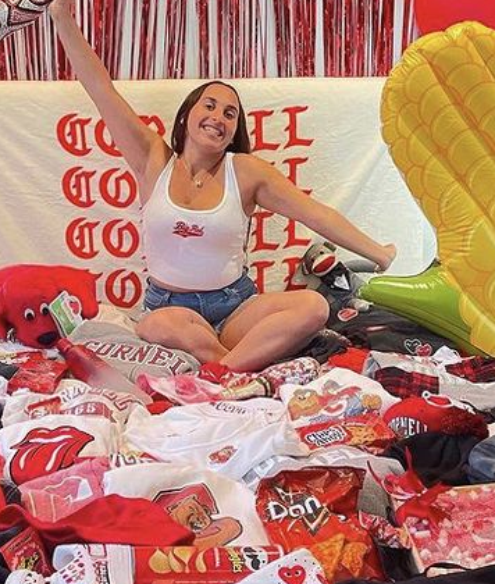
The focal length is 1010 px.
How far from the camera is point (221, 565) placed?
1.42 meters

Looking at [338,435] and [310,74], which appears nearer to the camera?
[338,435]

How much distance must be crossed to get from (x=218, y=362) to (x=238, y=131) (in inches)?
29.0

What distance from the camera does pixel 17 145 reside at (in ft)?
10.5

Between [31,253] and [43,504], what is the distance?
1.76m

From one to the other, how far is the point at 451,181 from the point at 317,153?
2.93 feet

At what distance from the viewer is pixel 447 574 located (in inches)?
56.9

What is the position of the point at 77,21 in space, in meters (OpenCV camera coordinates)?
(-0.54, -0.86, 3.17)

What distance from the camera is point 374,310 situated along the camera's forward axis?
2.84 metres

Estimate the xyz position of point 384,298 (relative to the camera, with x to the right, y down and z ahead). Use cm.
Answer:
(35, 1, 256)

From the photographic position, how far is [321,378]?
2.26m

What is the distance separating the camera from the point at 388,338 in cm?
258

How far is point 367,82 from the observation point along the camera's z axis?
3324 millimetres

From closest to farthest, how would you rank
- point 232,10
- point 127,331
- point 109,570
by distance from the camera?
point 109,570 < point 127,331 < point 232,10

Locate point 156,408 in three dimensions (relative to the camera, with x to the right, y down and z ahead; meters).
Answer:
(-0.19, 0.25, 2.16)

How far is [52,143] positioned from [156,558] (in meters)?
2.03

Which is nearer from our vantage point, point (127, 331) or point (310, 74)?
point (127, 331)

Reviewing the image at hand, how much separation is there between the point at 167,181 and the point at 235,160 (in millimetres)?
209

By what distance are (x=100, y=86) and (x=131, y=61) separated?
0.43 m

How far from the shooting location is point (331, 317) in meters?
2.87

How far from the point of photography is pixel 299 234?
132 inches

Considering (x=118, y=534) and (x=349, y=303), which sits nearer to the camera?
(x=118, y=534)

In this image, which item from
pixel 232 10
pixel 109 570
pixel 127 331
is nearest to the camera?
pixel 109 570
